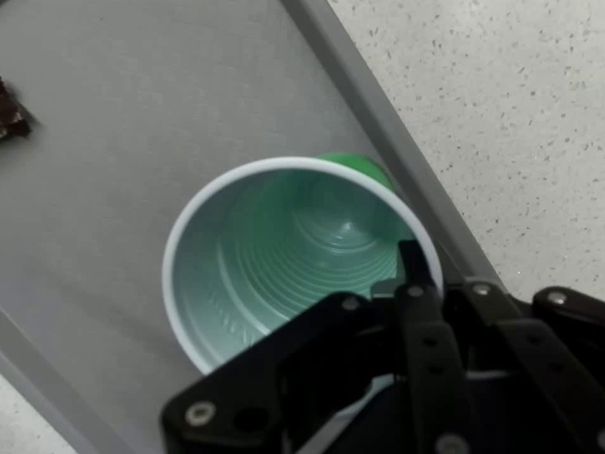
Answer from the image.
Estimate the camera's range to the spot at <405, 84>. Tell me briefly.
Approximately 257 millimetres.
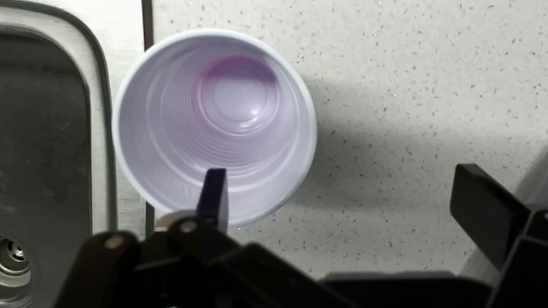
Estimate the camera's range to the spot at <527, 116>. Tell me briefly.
Approximately 304 millimetres.
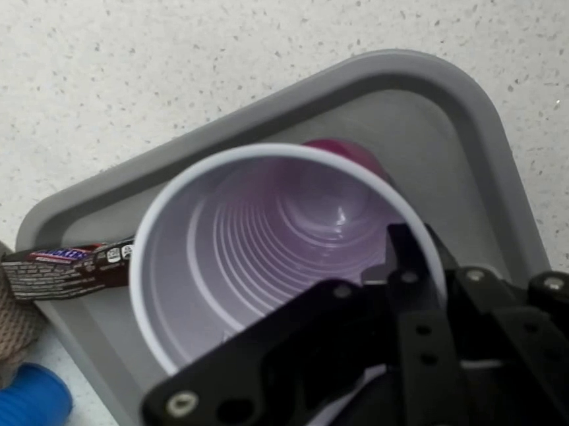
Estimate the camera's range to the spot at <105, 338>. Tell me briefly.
Approximately 347 millimetres.
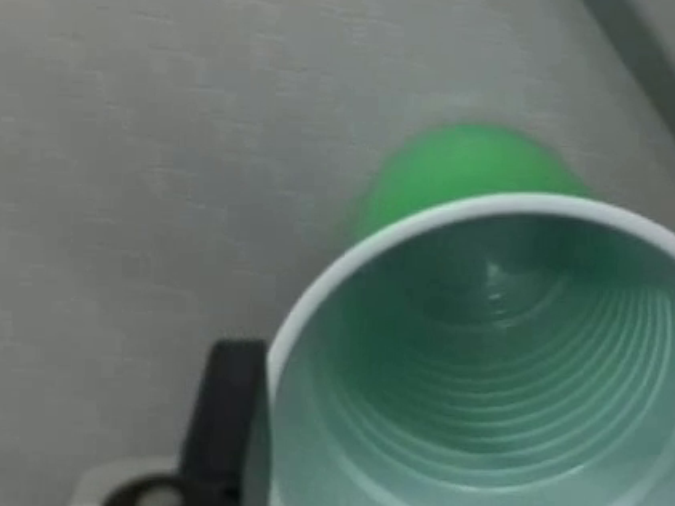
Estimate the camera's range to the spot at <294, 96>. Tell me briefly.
Approximately 306 millimetres.
